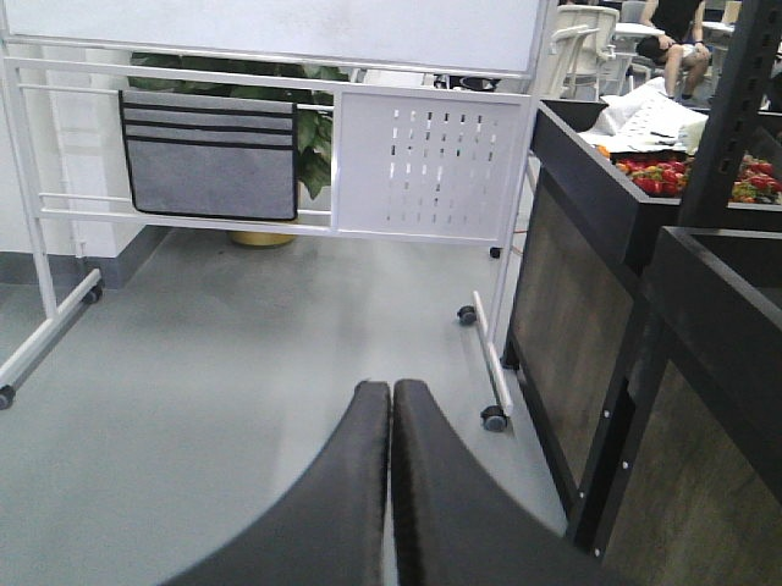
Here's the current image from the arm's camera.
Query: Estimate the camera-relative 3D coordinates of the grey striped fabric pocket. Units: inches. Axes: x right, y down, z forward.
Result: [-16.8, -11.1, 57.4]
